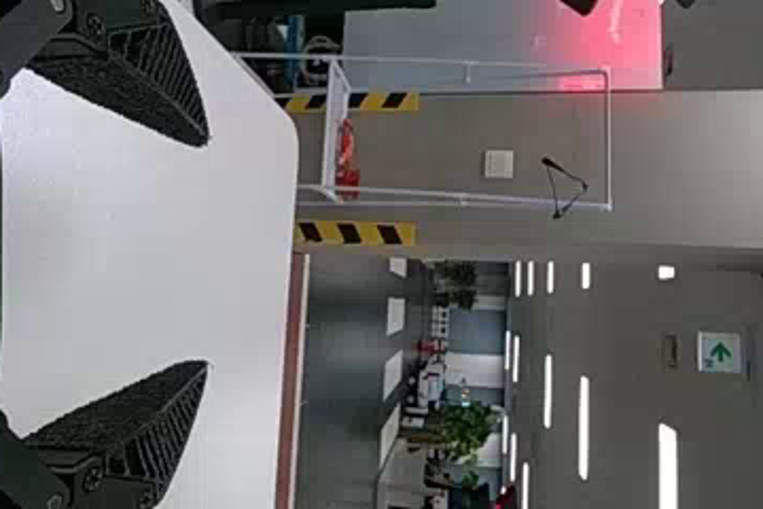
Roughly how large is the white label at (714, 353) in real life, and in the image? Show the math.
Physical size: about 23.4 cm
Edge pixels: (698, 353), (740, 353)
Size in pixels = 740 - 698 = 42 px
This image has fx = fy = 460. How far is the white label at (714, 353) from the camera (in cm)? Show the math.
Distance = focal length * physical size / size in pixels = 460 * 23.4 / 42 = 256.3 cm
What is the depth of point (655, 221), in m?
1.901
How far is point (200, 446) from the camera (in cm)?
38.6
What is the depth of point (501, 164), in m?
2.029
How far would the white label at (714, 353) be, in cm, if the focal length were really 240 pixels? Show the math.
Distance = focal length * physical size / size in pixels = 240 * 23.4 / 42 = 133.7 cm
